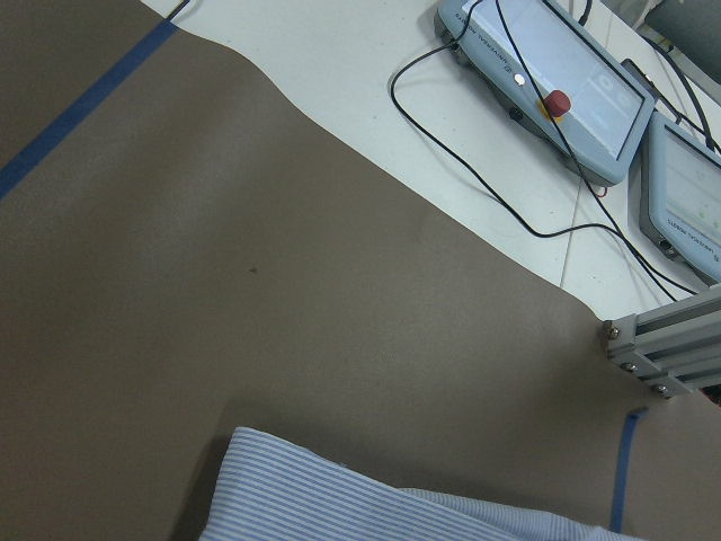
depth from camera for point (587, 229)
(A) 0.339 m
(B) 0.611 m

B

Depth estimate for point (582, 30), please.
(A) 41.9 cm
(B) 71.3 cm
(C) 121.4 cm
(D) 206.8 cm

B

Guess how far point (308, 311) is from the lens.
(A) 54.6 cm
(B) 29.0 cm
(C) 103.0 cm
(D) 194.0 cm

B

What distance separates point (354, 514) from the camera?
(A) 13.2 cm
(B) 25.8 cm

B

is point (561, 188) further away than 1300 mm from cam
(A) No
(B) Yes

A

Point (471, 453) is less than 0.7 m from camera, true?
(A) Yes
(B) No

A

